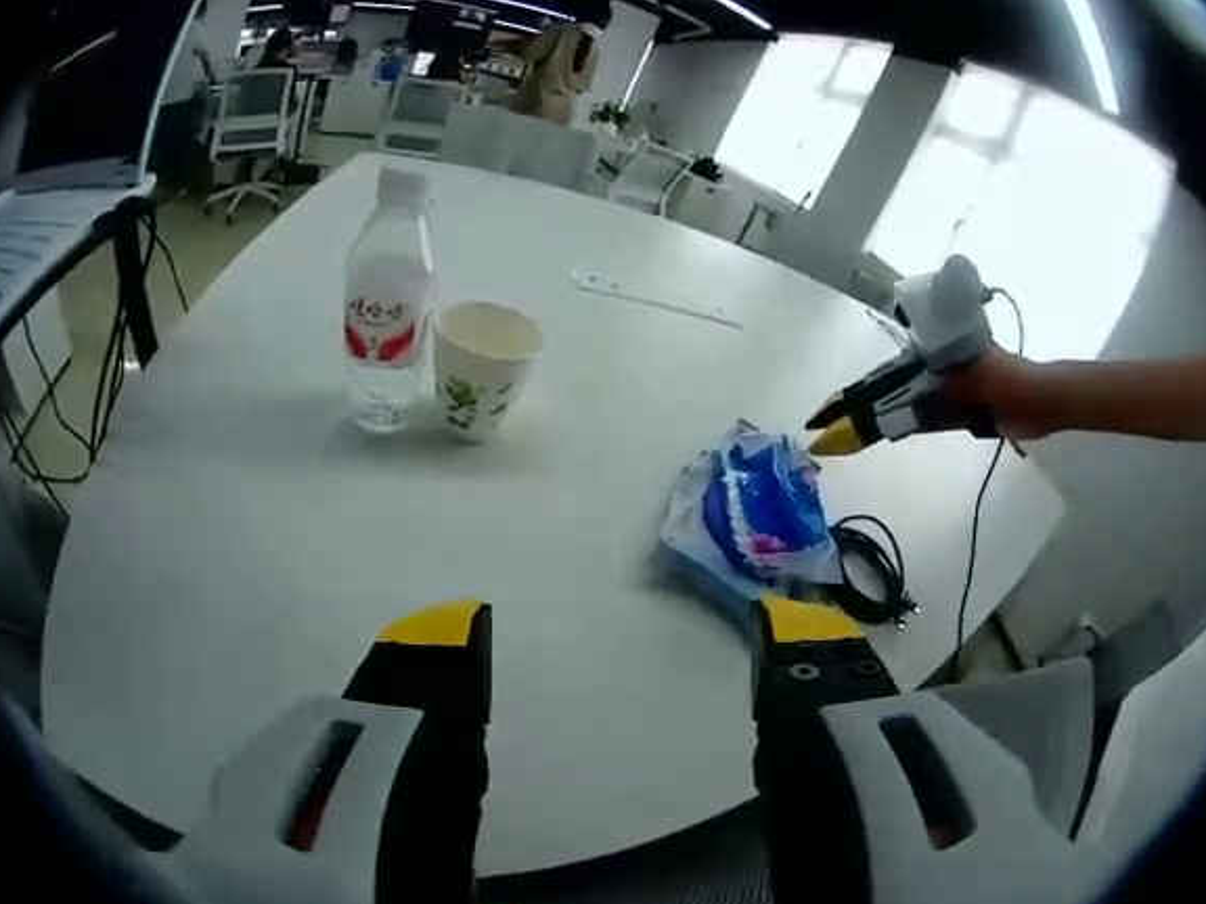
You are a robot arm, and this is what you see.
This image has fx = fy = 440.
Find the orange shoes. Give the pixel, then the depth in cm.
not visible
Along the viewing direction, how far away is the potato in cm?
no potato in view
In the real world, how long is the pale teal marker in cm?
no pale teal marker in this image
